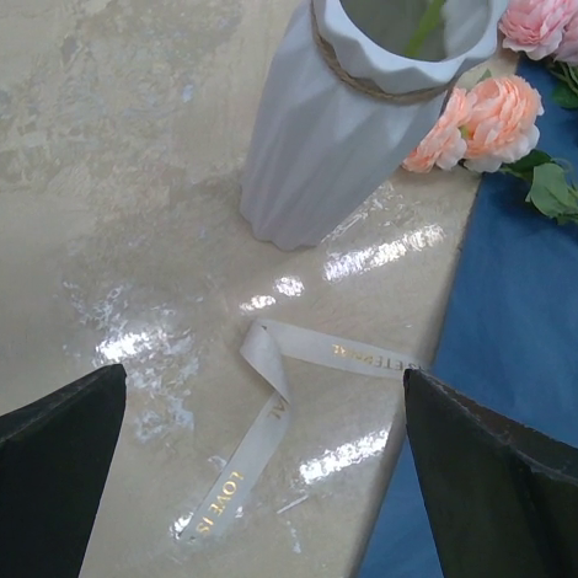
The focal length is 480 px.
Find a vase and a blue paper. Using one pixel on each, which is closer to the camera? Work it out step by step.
Vase: at (348, 105), depth ≈ 18.4 cm
Blue paper: at (558, 338), depth ≈ 42.0 cm
Comparison: 18.4 < 42.0
Closer: vase
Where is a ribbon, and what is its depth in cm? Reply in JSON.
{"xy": [269, 341], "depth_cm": 35.5}
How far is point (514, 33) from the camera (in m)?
0.420
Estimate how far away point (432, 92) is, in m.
0.177
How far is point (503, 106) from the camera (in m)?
0.361
